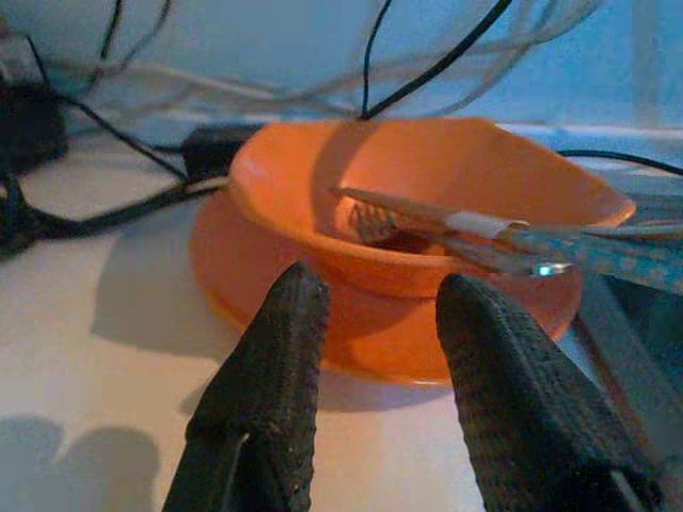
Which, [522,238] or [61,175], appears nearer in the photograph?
[522,238]

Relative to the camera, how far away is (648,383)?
0.185m

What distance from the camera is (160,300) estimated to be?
0.218m

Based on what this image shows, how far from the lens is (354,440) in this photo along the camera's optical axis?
15.4 cm

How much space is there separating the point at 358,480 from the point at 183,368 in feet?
0.290

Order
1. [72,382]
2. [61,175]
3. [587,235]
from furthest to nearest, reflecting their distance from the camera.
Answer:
[61,175]
[72,382]
[587,235]

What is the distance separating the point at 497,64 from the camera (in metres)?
0.356

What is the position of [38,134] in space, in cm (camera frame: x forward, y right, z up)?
(36.0, -26.0, 10.2)

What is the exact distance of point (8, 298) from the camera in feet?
0.707

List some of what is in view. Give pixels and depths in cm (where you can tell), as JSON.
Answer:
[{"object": "orange plate", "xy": [256, 287]}, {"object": "white counter", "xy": [96, 351], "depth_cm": 18.8}]

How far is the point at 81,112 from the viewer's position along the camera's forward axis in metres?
0.390

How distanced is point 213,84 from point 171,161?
76 mm

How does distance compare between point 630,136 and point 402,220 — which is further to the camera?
point 630,136

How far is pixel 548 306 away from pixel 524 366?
0.157 metres

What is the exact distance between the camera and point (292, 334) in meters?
0.073

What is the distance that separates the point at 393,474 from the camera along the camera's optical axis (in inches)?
5.64

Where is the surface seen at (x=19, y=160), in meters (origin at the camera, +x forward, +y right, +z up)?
(0.341, -0.261, 0.076)

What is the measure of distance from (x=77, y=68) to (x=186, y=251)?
256mm
